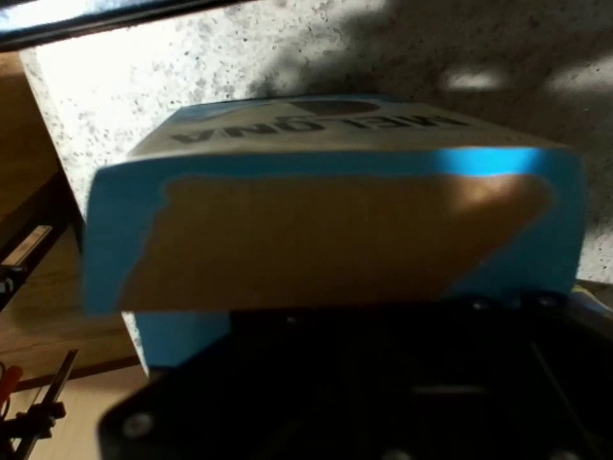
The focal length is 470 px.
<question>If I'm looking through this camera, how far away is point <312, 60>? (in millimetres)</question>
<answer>317mm or so.</answer>
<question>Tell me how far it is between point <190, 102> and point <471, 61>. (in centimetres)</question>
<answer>Somewhere around 19.7cm.</answer>
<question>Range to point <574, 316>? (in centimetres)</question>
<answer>Maybe 11.3cm.</answer>
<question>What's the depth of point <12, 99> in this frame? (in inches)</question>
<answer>42.8in from the camera.</answer>
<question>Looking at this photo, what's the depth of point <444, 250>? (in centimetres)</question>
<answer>Depth: 11.2cm.</answer>
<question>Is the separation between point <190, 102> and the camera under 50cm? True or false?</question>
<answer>true</answer>
